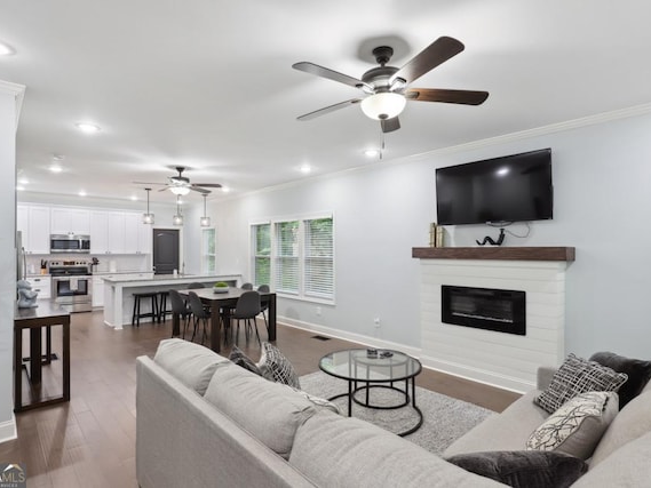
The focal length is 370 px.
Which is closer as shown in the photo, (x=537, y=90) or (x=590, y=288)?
(x=537, y=90)

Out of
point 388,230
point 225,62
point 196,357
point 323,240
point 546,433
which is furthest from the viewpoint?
point 323,240

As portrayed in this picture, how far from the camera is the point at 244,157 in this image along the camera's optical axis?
5.00 meters

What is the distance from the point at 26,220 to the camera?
7.79 m

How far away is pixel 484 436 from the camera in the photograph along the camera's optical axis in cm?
195

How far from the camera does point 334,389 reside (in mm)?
3811

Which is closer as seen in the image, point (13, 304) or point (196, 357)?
point (196, 357)

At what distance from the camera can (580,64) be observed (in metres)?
2.52

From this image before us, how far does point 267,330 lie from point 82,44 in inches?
199

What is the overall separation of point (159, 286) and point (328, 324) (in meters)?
3.49

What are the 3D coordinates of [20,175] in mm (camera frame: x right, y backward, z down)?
(-5105, -6108, -1147)

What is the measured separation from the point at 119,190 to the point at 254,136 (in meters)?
5.02

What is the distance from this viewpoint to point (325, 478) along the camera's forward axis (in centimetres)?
103

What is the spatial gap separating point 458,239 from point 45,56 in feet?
13.8

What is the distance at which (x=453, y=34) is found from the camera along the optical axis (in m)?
2.16

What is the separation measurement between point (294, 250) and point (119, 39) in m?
4.99

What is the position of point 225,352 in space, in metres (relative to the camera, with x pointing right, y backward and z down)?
(-1.39, -5.16, 1.52)

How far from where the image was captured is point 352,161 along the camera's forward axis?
531 cm

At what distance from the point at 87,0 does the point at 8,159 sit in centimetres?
160

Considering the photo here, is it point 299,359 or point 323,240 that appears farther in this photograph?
point 323,240

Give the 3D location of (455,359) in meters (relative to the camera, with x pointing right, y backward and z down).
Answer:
(1.51, -4.33, 1.34)

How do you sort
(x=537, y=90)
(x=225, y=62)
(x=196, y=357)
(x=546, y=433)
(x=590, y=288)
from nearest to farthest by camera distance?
(x=546, y=433) → (x=196, y=357) → (x=225, y=62) → (x=537, y=90) → (x=590, y=288)

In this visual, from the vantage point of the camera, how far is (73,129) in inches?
149
